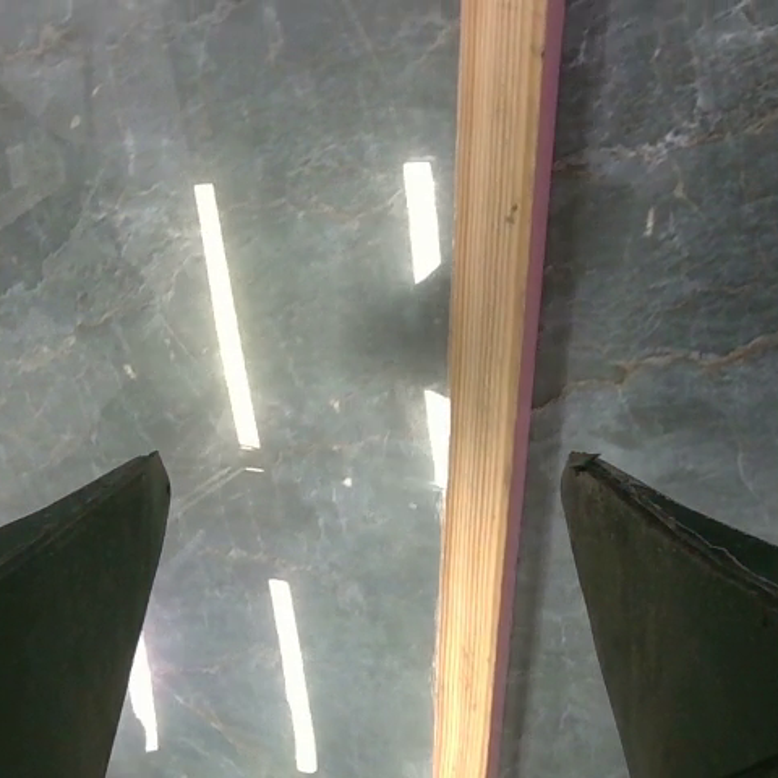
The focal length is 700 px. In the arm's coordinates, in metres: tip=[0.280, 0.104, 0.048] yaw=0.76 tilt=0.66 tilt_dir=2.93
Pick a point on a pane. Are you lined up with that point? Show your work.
Pane: at (99, 250)
Going straight down, the gripper lands at: (427, 405)
Offset right in the image: about -0.106 m
Offset up in the image: about 0.034 m
Image right, in the arm's axes = (cos(yaw), sin(yaw)) = (cos(0.76), sin(0.76)) = (0.725, 0.689)
Image up, in the arm's axes = (-sin(yaw), cos(yaw)) = (-0.689, 0.725)
Move = offset right * image right + offset up * image up = -0.106 * (0.725, 0.689) + 0.034 * (-0.689, 0.725) = (-0.100, -0.048) m
Target = tip + move = (0.280, 0.104) + (-0.100, -0.048) = (0.180, 0.056) m
Length of the move = sqrt((-0.100)^2 + (-0.048)^2) = 0.111 m
Lined up (within 0.02 m)? 0.111 >= 0.02, so no
